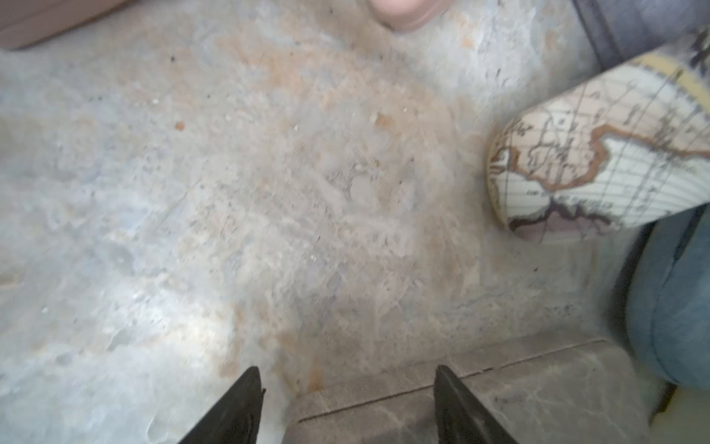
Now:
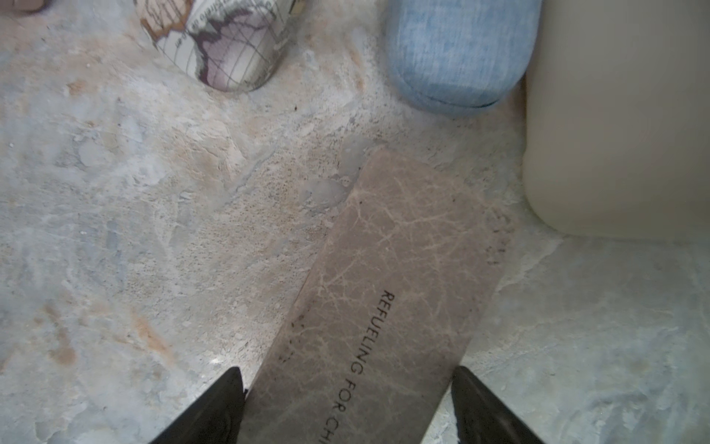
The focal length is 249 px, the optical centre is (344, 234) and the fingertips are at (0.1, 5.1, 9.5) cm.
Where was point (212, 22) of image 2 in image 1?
[578, 208]
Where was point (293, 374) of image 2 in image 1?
out of view
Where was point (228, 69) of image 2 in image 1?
[548, 236]
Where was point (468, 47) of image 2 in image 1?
out of view
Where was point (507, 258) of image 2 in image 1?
out of view
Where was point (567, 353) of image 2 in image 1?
out of view
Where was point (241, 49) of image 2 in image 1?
[574, 235]
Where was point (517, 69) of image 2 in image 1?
out of view
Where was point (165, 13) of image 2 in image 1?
[545, 169]
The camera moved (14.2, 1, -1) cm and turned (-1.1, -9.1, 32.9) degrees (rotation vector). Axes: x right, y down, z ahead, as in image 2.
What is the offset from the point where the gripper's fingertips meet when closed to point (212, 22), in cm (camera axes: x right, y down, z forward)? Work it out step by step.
Same point in image 1: (578, 208)
Lens distortion: small
Without the rotation = (578, 208) rotated by (1.1, 9.1, -32.9) degrees = (599, 40)
Shift in x = 599 - 212 = 387 px
Pixels from centre = 599 - 344 = 255 px
Depth = (focal length × move right - pixels from centre × move ahead) / shift = (249 × 14.2 - 255 × (-1)) / 387 = (3535.8 - (-255)) / 387 = 3790.8 / 387 = 9.8 cm
Right of the camera ≈ -5.2 cm
Down from the camera ≈ -7.8 cm
Offset = (right, down, depth) - fingertips = (-5.2, -7.8, 9.8) - (0.1, 5.1, 9.5) = (-5.3, -12.9, 0.3) cm
Would the fingertips close on that exact spot? no
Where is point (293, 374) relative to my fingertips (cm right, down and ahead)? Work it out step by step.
Same point in image 1: out of view, so can't triangulate
Depth by eye ≈ 8.8 cm
Right of the camera ≈ -1.8 cm
Down from the camera ≈ 4.6 cm
Offset = (right, down, depth) - fingertips = (-1.8, 4.6, 8.8) - (0.1, 5.1, 9.5) = (-1.9, -0.5, -0.7) cm
Would the fingertips close on that exact spot? yes
